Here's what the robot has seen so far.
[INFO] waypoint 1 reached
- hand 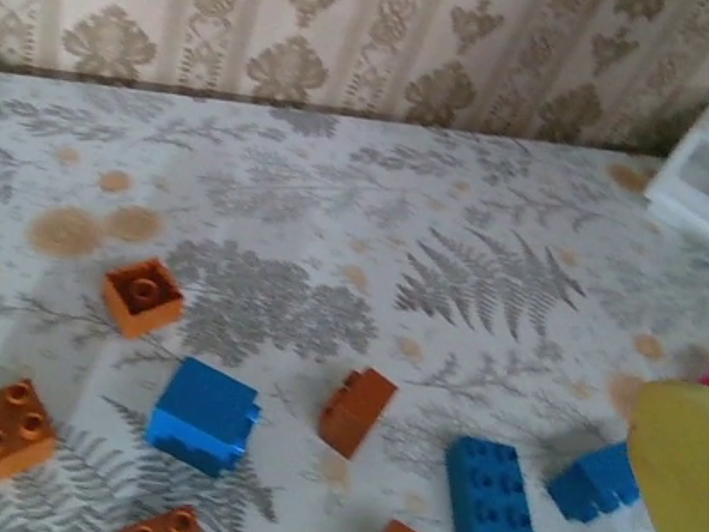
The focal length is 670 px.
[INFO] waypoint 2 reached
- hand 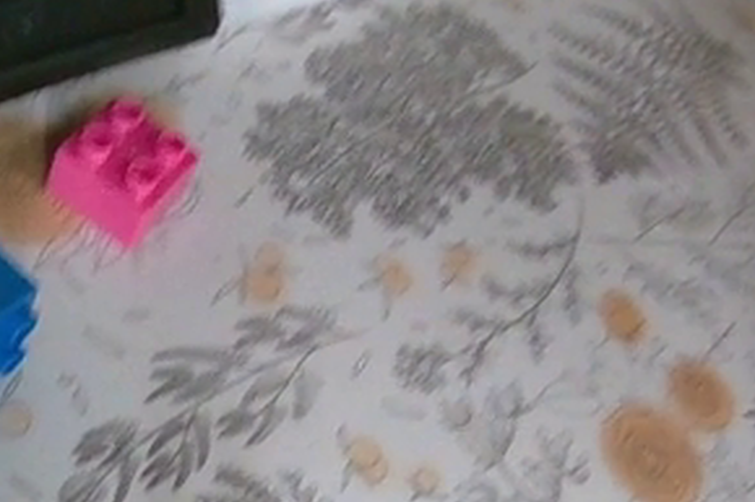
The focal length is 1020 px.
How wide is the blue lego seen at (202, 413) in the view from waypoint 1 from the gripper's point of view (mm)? Roughly 43 mm.
